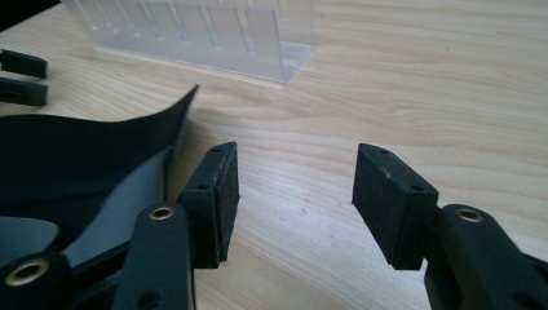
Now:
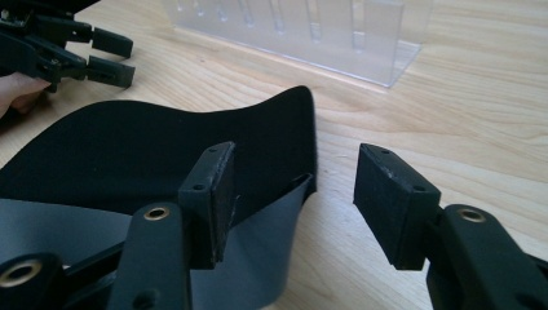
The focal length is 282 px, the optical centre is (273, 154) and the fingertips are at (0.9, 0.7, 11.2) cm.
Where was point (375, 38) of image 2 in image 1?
[261, 41]
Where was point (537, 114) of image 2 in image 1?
[396, 93]
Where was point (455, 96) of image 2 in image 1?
[337, 85]
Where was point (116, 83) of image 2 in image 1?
[28, 102]
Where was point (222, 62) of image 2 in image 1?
[139, 75]
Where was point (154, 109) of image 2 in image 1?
[65, 121]
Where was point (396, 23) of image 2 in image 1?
[273, 27]
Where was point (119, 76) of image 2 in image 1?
[30, 95]
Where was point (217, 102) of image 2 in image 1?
[132, 111]
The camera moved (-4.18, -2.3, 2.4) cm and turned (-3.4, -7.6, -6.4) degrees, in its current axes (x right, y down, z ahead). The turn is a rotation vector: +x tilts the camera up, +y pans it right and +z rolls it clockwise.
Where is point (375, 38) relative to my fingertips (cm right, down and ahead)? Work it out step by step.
Same point in image 1: (261, 41)
Lens distortion: small
Without the rotation = (261, 41) rotated by (3.4, 7.6, 6.4) degrees = (313, 22)
Parallax in x = 313 - 375 = -62 px
Pixels from centre = 313 - 273 = 40 px
Depth = (focal length × move right - pixels from centre × move ahead) / parallax = (282 × (-4.18) - 40 × 2.4) / (-62) = (-1178.76 - 96) / (-62) = -1274.76 / (-62) = 20.6 cm
Right of the camera = (x - centre x) × depth / focal length = (375 - 273) × 20.6 / 282 = 7.5 cm
Down from the camera = (y - centre y) × depth / focal length = (38 - 154) × 20.6 / 282 = -8.5 cm
From the fingertips = (right, down, depth) - fingertips = (7.5, -8.5, 20.6) - (0.9, 0.7, 11.2) = (6.6, -9.2, 9.4) cm
Is that point where the fingertips would close? no
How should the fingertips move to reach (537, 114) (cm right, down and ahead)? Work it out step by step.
Same point in image 1: (396, 93)
Lens distortion: small
Without the rotation = (396, 93) rotated by (3.4, 7.6, 6.4) degrees = (453, 88)
Parallax in x = 453 - 537 = -84 px
Pixels from centre = 453 - 273 = 180 px
Depth = (focal length × move right - pixels from centre × move ahead) / parallax = (282 × (-4.18) - 180 × 2.4) / (-84) = (-1178.76 - 432) / (-84) = -1610.76 / (-84) = 19.2 cm
Right of the camera = (x - centre x) × depth / focal length = (537 - 273) × 19.2 / 282 = 18.0 cm
Down from the camera = (y - centre y) × depth / focal length = (114 - 154) × 19.2 / 282 = -2.7 cm
From the fingertips = (right, down, depth) - fingertips = (18.0, -2.7, 19.2) - (0.9, 0.7, 11.2) = (17.1, -3.4, 8.0) cm
Is that point where the fingertips would close? no
